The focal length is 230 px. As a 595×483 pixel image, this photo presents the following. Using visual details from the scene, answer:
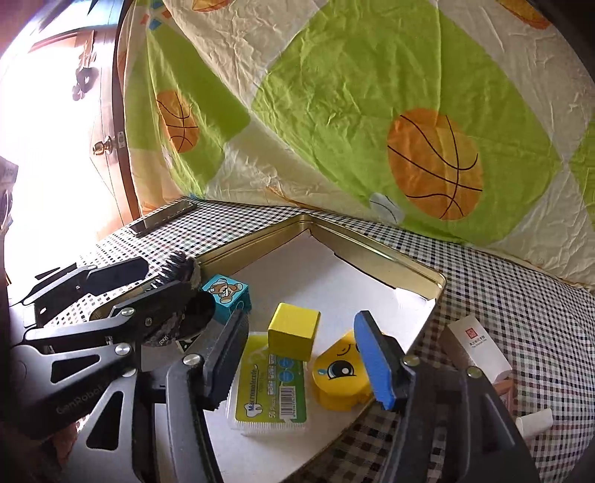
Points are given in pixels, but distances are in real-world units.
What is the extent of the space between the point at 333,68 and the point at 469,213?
28.9cm

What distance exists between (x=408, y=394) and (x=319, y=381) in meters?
0.08

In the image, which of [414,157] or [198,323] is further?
[414,157]

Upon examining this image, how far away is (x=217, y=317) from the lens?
190 mm

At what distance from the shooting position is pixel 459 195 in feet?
0.86

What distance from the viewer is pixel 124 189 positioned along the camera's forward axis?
1.807ft

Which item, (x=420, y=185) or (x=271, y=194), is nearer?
(x=420, y=185)

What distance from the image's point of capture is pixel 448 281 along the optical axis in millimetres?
254

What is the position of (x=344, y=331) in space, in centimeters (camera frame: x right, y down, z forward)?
(4.0, 6.8, 19.5)

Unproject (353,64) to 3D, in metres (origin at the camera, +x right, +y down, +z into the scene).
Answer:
(0.073, -0.264, 0.226)

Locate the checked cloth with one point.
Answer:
(521,316)

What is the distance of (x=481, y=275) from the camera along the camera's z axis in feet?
0.83

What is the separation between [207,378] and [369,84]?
0.35 m

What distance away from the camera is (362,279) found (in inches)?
9.92

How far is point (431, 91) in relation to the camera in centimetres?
20.6

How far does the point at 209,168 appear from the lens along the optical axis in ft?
1.41

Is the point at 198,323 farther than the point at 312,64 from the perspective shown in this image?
No

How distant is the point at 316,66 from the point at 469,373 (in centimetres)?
37.2
